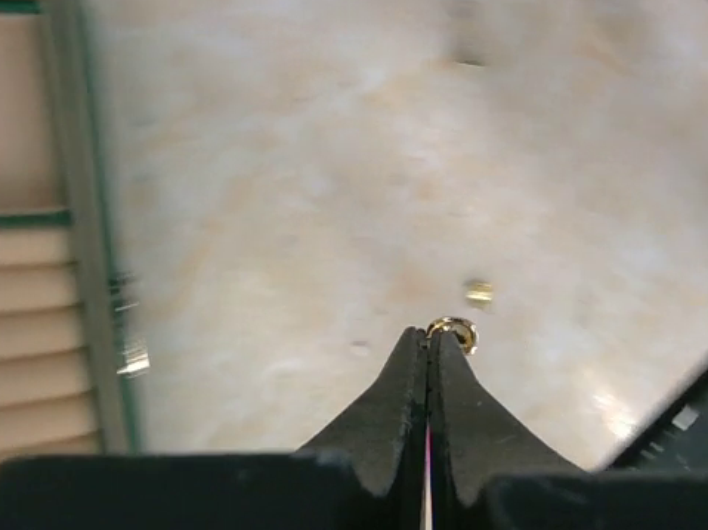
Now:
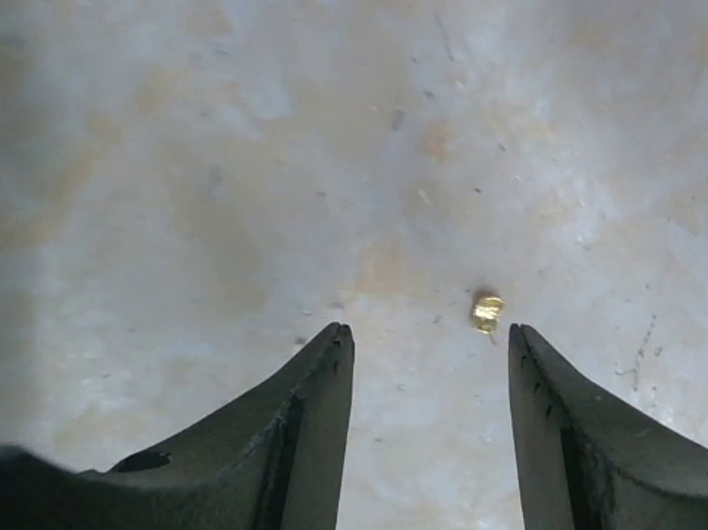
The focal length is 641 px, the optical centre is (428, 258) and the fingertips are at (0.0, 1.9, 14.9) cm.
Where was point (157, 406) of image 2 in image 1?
[273, 411]
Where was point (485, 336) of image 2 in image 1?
[480, 311]
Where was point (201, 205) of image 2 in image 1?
[282, 263]
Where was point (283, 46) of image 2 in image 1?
[318, 147]
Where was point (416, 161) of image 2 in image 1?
[416, 204]
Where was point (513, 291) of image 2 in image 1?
[492, 277]
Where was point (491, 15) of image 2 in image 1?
[445, 100]
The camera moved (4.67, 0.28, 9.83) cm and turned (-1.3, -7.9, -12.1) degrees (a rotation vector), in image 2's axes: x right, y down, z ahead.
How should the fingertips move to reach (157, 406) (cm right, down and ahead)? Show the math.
In image 1: (273, 411)
Lens distortion: small
With the camera's turn undone = (273, 411) rotated by (1.3, 7.9, 12.1) degrees = (338, 366)
Disparity in x = 338 − 157 = 181 px
Pixels from centre = 338 − 428 = -90 px
Depth = (focal length × move right − pixels from centre × move ahead) / disparity = (641 × 4.67 − (-90) × 9.83) / 181 = (2993.47 − (-884.7)) / 181 = 3878.17 / 181 = 21.4 cm
Right of the camera = (x − centre x) × depth / focal length = (157 − 428) × 21.4 / 641 = -9.0 cm
Down from the camera = (y − centre y) × depth / focal length = (406 − 258) × 21.4 / 641 = 4.9 cm
From the fingertips = (right, down, depth) − fingertips = (-9.0, 4.9, 21.4) − (0.0, 1.9, 14.9) = (-9.0, 3.0, 6.5) cm
Would closing now pinch that exact spot? no
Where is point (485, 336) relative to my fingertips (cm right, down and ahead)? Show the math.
In image 1: (480, 311)
Lens distortion: small
With the camera's turn undone = (480, 311) rotated by (1.3, 7.9, 12.1) degrees = (559, 317)
Disparity in x = 559 − 485 = 74 px
Pixels from centre = 559 − 428 = 131 px
Depth = (focal length × move right − pixels from centre × move ahead) / disparity = (641 × 4.67 − 131 × 9.83) / 74 = (2993.47 − 1287.73) / 74 = 1705.74 / 74 = 23.1 cm
Right of the camera = (x − centre x) × depth / focal length = (485 − 428) × 23.1 / 641 = 2.1 cm
Down from the camera = (y − centre y) × depth / focal length = (336 − 258) × 23.1 / 641 = 2.8 cm
From the fingertips = (right, down, depth) − fingertips = (2.1, 2.8, 23.1) − (0.0, 1.9, 14.9) = (2.1, 0.9, 8.2) cm
Would closing now pinch that exact spot? no
